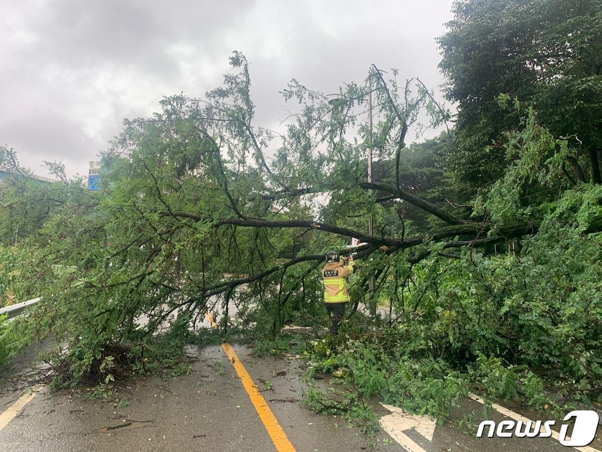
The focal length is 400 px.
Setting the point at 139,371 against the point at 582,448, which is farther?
the point at 139,371

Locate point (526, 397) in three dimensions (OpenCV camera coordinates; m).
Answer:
(2.36, 1.79, 4.15)

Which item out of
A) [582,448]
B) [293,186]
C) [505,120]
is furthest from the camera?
[505,120]

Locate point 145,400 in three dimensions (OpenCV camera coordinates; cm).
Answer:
(-169, 190, 434)

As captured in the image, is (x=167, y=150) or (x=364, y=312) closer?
(x=167, y=150)

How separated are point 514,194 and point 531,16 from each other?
494 inches

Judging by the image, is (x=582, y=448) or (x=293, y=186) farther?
(x=293, y=186)

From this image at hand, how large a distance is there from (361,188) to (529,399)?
403 centimetres

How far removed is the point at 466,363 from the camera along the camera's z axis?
5348mm

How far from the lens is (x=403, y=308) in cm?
655

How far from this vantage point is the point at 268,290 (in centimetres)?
774

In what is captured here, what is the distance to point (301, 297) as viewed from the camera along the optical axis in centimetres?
789

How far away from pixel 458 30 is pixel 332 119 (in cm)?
1323

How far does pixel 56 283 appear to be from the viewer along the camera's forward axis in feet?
15.8

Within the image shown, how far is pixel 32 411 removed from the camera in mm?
4043

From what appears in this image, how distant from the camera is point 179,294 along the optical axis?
22.4 ft

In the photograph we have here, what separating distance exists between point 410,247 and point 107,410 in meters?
5.37

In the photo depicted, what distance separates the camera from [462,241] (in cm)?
754

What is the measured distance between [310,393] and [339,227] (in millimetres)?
3463

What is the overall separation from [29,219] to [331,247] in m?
4.82

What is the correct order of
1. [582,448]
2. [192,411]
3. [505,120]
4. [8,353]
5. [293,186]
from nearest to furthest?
[582,448] < [192,411] < [8,353] < [293,186] < [505,120]

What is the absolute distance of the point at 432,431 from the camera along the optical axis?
354 cm

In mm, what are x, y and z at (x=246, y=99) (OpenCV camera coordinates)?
(-861, -2001, 6305)
